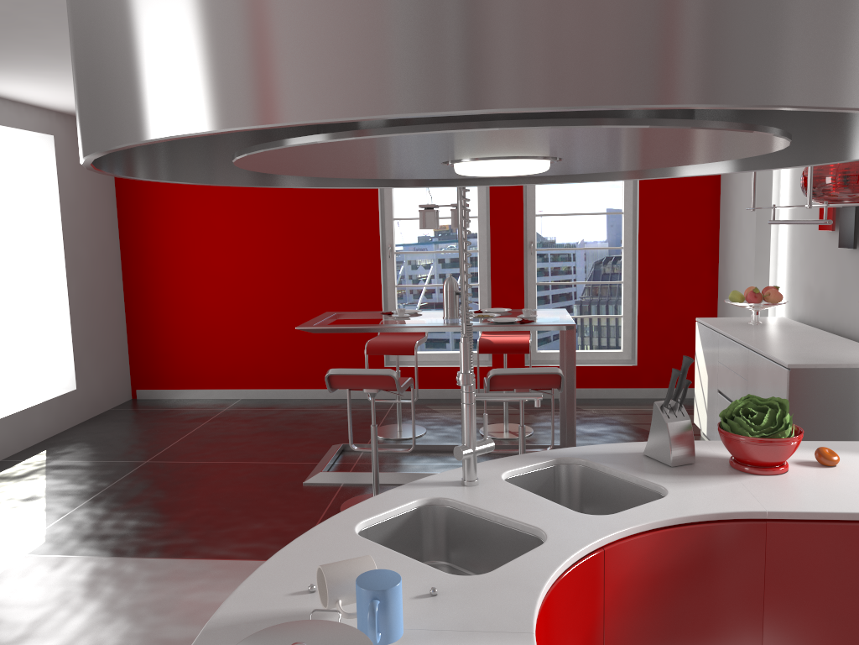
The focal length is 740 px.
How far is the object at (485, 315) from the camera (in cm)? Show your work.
Endpoints: (473, 313), (500, 316)
Physical span ~ 17.3 cm
Apparent span = sqrt((500 - 473)**2 + (316 - 313)**2) = 27 px
Distance from the camera = focal length * physical span / apparent span = 740 * 17.3 / 27 = 474.1 cm
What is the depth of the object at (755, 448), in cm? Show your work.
Endpoints: (717, 429), (803, 434)
Physical span ~ 25.0 cm
Apparent span = sqrt((803 - 717)**2 + (434 - 429)**2) = 86 px
Distance from the camera = focal length * physical span / apparent span = 740 * 25.0 / 86 = 215.1 cm
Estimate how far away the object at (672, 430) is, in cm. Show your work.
Endpoints: (659, 401), (659, 461)
Physical span ~ 18.0 cm
Apparent span = 461 - 401 = 60 px
Distance from the camera = focal length * physical span / apparent span = 740 * 18.0 / 60 = 222.0 cm
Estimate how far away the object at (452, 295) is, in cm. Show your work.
Endpoints: (451, 274), (451, 321)
Physical span ~ 30.3 cm
Apparent span = 321 - 274 = 47 px
Distance from the camera = focal length * physical span / apparent span = 740 * 30.3 / 47 = 477.1 cm
